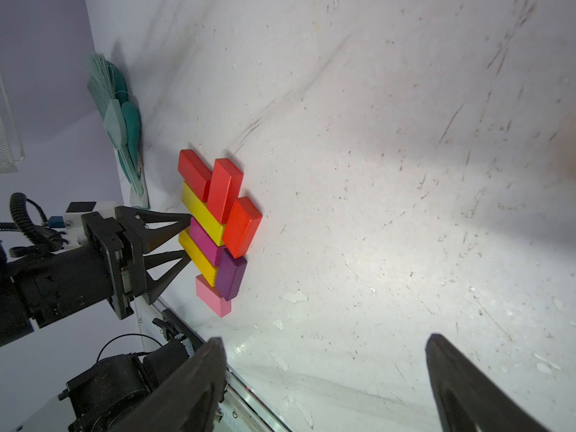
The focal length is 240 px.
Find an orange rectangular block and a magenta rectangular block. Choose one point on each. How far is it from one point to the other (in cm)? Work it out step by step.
Orange rectangular block: pixel (244, 215), depth ≈ 23.6 cm
Magenta rectangular block: pixel (211, 249), depth ≈ 29.0 cm
Gap across the image ≈ 7.0 cm
Depth gap = 29.0 - 23.6 = 5.4 cm
Distance = √(gap across the image² + depth gap²) = √(7.0² + 5.4²) = 8.8 cm
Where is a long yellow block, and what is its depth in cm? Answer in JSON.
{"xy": [196, 207], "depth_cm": 29.2}
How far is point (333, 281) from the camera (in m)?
0.204
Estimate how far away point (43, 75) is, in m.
0.427
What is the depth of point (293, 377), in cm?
26.5
